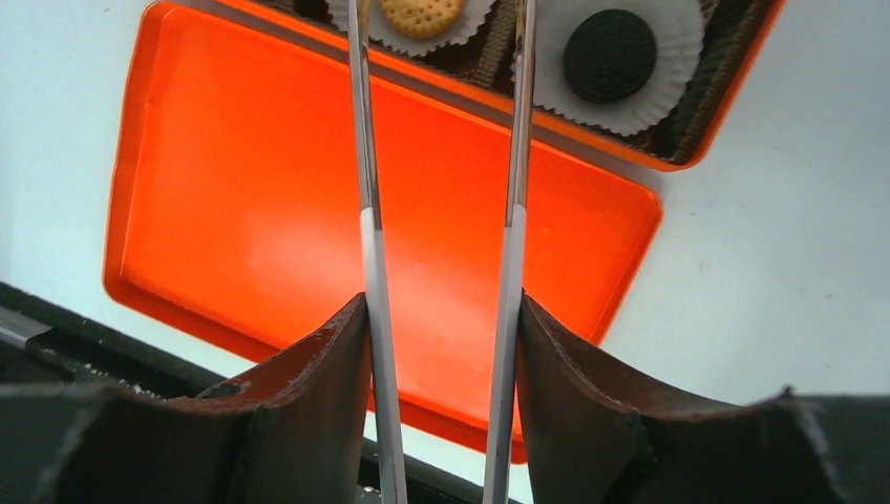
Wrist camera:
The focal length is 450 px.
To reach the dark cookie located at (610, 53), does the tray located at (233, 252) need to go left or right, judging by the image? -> Right
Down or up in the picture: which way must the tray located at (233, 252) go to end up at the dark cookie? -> Up
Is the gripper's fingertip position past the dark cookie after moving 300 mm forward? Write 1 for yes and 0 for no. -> 1
